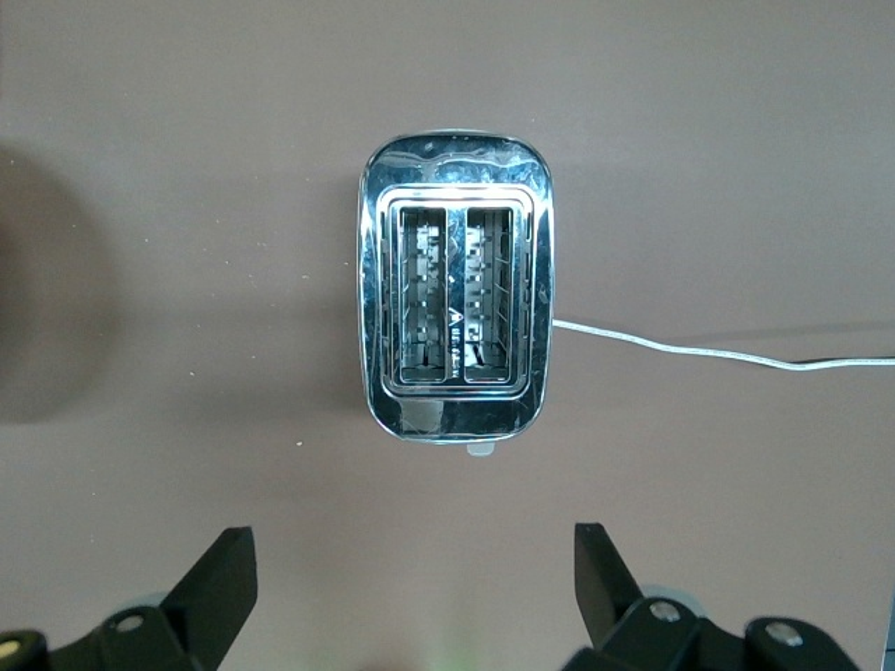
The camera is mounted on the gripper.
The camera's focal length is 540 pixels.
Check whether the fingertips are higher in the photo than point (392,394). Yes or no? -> no
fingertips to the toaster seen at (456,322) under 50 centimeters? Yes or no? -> yes
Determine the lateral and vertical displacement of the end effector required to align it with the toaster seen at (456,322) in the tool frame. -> right by 1.8 centimeters, then up by 4.0 centimeters
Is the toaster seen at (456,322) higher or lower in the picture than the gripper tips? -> higher
